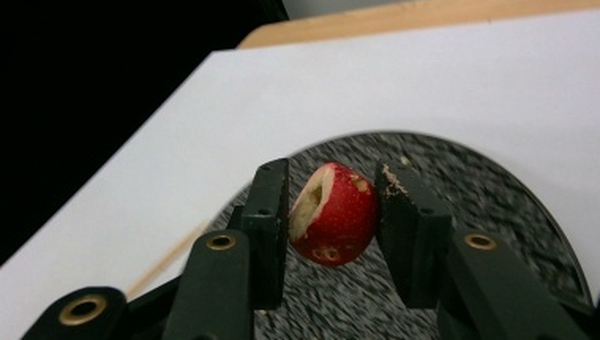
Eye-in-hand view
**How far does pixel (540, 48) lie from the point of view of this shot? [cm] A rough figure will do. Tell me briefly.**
The depth of pixel (540, 48) is 23 cm.

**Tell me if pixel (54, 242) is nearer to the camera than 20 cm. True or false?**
false

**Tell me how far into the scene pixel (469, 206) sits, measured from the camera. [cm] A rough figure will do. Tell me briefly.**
Pixel (469, 206) has a depth from the camera of 16 cm.

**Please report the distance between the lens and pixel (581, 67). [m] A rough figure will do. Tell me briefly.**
Pixel (581, 67) sits 0.20 m from the camera.

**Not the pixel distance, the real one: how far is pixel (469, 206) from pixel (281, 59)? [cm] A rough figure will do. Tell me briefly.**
As the crow flies, pixel (469, 206) to pixel (281, 59) is 31 cm.

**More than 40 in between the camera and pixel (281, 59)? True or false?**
false

